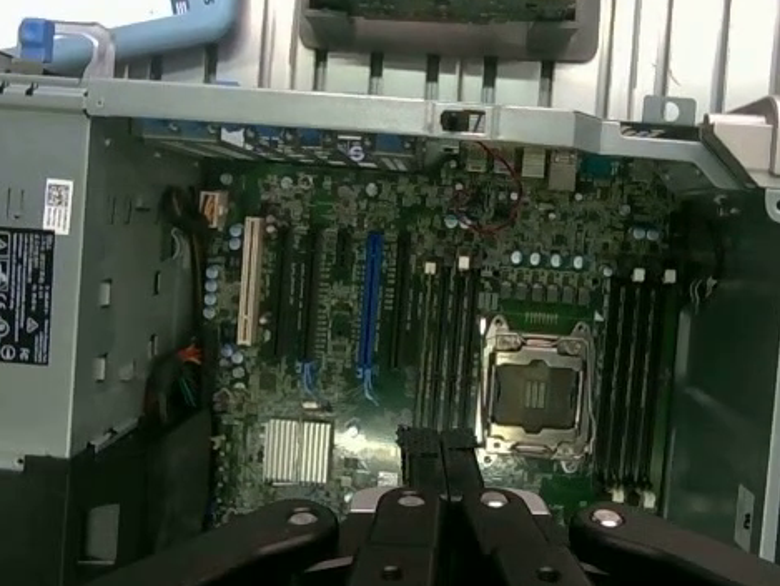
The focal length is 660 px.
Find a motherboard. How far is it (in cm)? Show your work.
Position in the image: (486, 292)
Opposite edges: (210, 331), (673, 329)
Size in the image = √((673 − 210)² + (331 − 329)²) = 463 px
Physical size ≈ 31.5 cm
Depth = focal length × physical size / size in the image = 660 × 31.5 / 463 = 44.9 cm
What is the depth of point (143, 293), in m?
0.379
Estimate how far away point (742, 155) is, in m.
0.294
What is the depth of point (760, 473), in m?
0.303
